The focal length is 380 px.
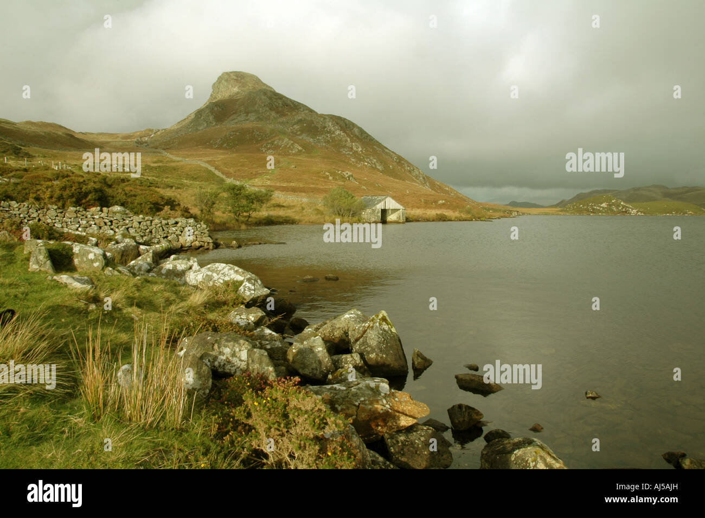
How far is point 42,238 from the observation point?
21.8 meters

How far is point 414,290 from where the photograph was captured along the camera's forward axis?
23438 mm

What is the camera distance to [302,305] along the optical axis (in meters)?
19.6

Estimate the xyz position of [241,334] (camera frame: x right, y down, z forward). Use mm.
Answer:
(-3395, 2288, 11648)

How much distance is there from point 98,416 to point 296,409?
10.1 feet

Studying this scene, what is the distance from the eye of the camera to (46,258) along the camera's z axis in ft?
44.8

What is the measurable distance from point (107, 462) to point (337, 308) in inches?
568

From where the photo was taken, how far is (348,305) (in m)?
19.6

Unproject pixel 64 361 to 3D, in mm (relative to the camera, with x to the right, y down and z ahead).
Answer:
(-5678, 2014, 7531)

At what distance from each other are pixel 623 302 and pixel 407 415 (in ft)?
59.4

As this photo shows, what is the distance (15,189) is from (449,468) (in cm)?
3694

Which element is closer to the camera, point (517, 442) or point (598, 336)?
point (517, 442)

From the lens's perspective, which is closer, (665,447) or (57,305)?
(665,447)

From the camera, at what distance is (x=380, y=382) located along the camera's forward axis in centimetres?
909

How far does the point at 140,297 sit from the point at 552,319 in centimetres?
1728

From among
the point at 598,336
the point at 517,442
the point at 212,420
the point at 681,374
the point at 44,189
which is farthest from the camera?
the point at 44,189

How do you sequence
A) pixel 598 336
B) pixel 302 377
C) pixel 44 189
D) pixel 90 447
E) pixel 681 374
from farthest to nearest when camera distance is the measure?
pixel 44 189 → pixel 598 336 → pixel 681 374 → pixel 302 377 → pixel 90 447

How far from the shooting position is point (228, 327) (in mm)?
11734

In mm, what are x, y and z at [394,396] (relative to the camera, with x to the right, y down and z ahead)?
(963, 3149, 8758)

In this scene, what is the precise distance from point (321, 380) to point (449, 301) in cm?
1224

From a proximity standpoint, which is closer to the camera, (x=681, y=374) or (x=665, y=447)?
(x=665, y=447)

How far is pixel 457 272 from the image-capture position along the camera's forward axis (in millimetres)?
29578
